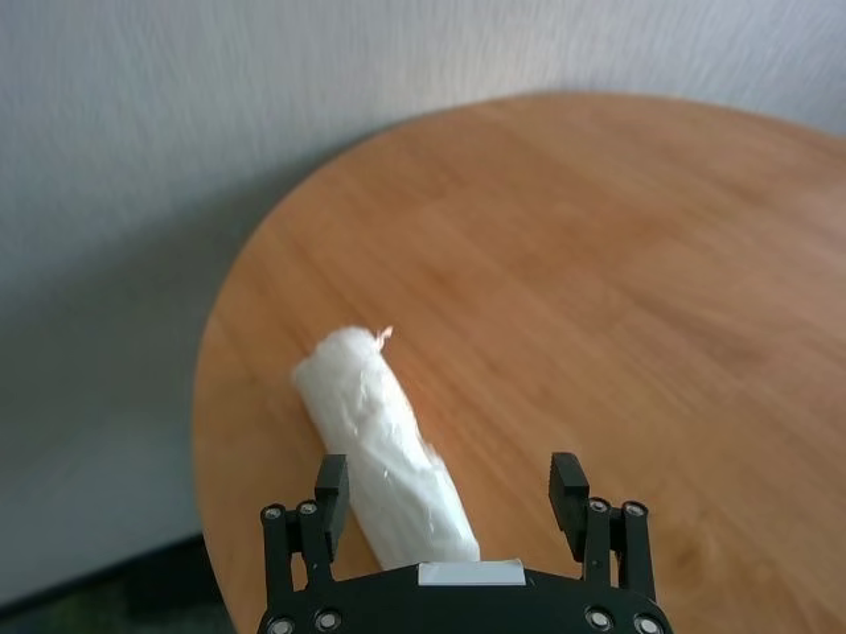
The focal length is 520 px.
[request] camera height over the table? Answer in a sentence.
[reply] The camera is at 25.1 centimeters.
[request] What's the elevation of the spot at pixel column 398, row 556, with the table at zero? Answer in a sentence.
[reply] Its height is 2.7 centimeters.
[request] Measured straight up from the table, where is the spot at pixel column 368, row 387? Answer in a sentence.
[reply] It's 4.9 centimeters up.
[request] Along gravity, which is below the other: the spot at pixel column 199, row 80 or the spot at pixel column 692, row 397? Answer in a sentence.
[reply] The spot at pixel column 692, row 397 is lower.
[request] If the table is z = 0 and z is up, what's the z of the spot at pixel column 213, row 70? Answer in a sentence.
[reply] It's 7.1 centimeters up.
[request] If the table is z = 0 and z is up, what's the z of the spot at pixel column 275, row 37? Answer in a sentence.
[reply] Its height is 8.8 centimeters.
